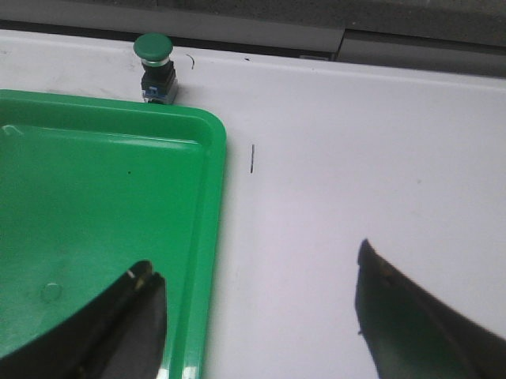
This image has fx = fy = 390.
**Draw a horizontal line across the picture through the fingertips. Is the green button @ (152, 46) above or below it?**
Above

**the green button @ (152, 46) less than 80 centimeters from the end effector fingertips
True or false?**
True

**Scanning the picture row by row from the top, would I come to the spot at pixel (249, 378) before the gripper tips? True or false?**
False

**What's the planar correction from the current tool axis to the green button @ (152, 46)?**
Left: 10.2 centimeters; up: 5.9 centimeters

